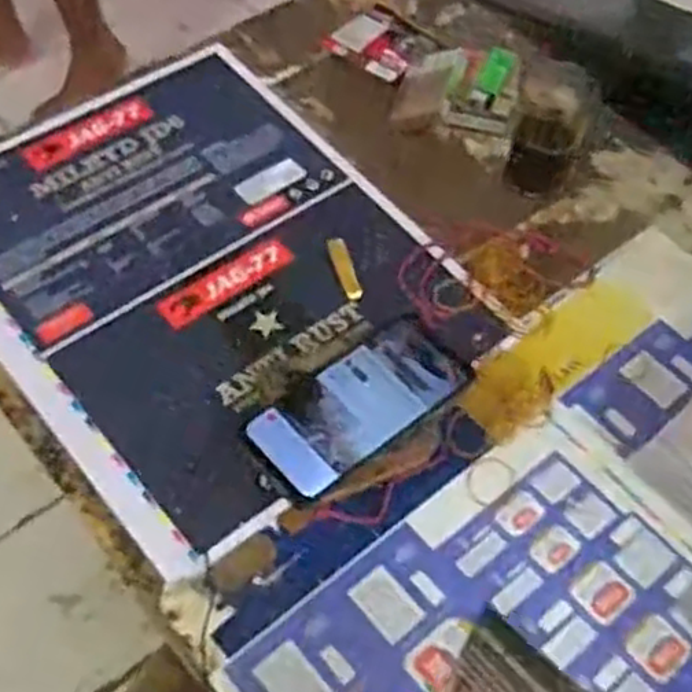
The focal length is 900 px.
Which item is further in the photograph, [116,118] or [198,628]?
[116,118]

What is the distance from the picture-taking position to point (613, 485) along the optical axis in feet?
2.090

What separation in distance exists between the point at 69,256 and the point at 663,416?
1.572 feet

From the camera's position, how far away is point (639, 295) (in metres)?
0.733

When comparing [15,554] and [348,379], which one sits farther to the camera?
[15,554]

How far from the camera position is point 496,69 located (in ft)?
2.784

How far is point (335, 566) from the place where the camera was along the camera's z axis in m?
0.595

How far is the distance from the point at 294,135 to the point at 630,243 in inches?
12.15

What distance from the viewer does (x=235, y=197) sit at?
78.0cm

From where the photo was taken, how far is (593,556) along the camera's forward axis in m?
0.607

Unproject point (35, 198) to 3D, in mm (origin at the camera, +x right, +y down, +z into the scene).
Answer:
(-258, -121, 760)

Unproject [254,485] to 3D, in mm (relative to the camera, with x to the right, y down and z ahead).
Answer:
(-63, 98, 621)

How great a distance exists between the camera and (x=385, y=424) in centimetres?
59.4

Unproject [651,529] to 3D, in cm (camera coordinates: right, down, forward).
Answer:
(21.5, 12.9, 62.0)

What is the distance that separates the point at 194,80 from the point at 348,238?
0.229m

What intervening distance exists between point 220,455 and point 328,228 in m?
0.227

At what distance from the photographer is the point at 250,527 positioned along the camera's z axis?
1.988ft

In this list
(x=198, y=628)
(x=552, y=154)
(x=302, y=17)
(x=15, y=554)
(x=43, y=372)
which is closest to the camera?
(x=198, y=628)

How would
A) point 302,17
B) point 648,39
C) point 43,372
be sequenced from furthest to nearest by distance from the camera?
1. point 648,39
2. point 302,17
3. point 43,372

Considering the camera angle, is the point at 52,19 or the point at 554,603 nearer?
the point at 554,603

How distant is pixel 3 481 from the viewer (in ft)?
4.517

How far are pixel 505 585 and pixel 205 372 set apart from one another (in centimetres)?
26.9

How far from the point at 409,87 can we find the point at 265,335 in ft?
0.967
